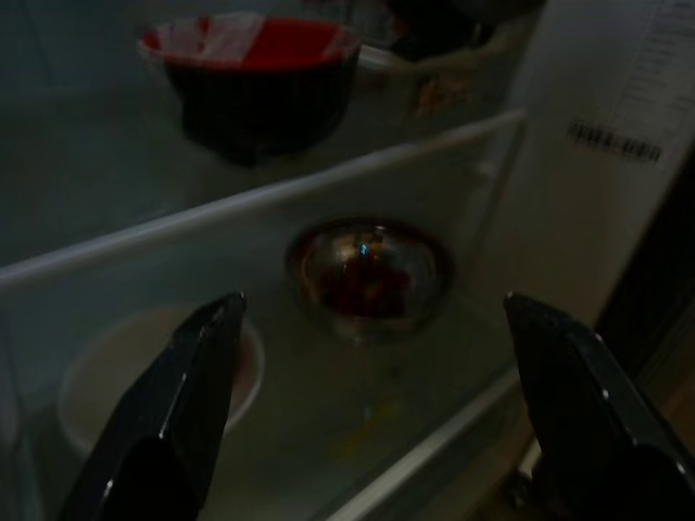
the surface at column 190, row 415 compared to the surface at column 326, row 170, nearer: surface at column 190, row 415
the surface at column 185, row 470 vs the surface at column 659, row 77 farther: surface at column 659, row 77
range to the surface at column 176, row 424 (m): 0.07
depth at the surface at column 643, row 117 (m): 0.32
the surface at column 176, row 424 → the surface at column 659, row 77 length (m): 0.37
